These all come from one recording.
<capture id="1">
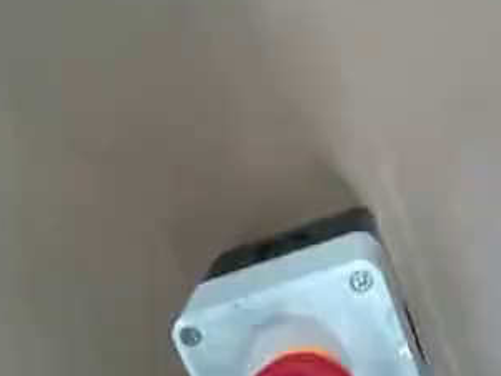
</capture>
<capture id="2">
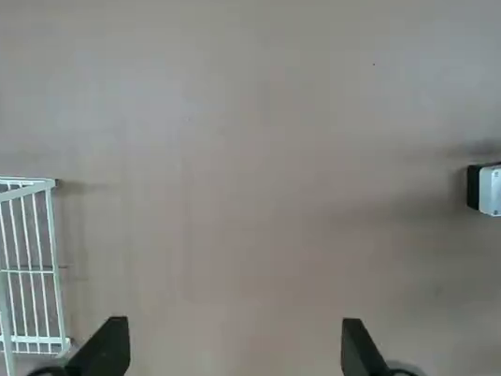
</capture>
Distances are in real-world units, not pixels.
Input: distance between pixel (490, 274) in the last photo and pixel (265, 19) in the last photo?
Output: 56.4 cm
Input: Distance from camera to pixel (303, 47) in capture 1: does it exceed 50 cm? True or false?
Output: false
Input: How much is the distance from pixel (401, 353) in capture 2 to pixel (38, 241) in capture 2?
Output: 67.0 cm
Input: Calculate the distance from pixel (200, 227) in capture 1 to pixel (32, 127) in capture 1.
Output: 7.7 cm
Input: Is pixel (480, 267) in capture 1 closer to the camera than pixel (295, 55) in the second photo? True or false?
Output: true
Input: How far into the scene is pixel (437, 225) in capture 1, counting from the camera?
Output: 25.5 cm
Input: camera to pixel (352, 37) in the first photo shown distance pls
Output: 24.4 cm
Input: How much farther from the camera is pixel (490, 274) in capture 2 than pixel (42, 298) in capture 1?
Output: 31.8 cm
